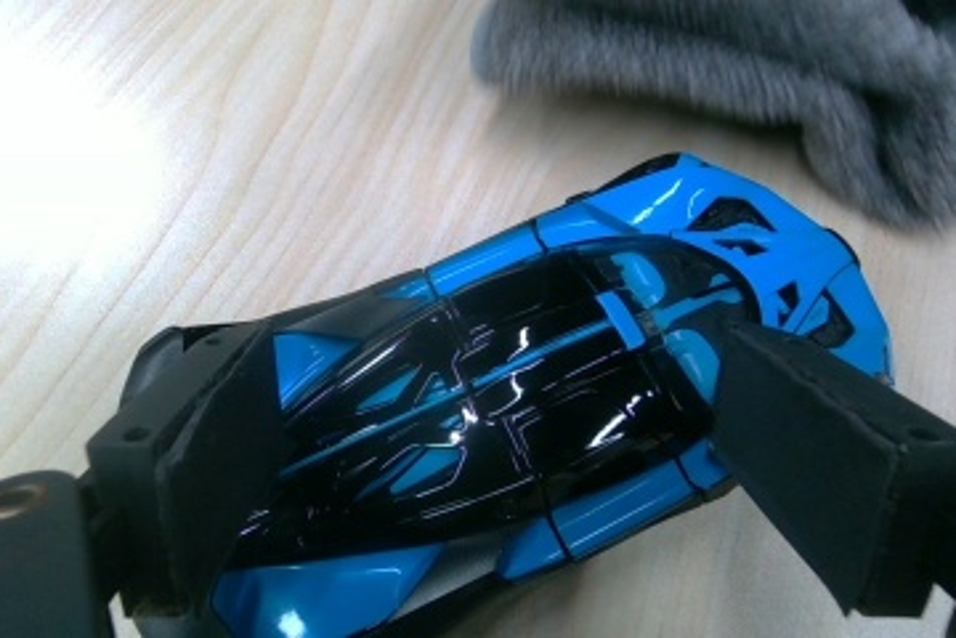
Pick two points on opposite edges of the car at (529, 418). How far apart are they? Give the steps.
Physical size ≈ 5.5 cm
Edges: (462, 252), (586, 557)
Apparent size = √((586 − 462)² + (557 − 252)²) = 329 px
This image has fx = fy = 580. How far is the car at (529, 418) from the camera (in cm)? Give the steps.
Distance = focal length × physical size ÷ apparent size = 580 × 5.5 ÷ 329 = 9.7 cm
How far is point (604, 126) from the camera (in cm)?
16.5
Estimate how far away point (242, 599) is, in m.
0.08
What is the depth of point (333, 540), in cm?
8.3
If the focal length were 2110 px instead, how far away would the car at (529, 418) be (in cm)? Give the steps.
Distance = focal length × physical size ÷ apparent size = 2110 × 5.5 ÷ 329 = 35.3 cm
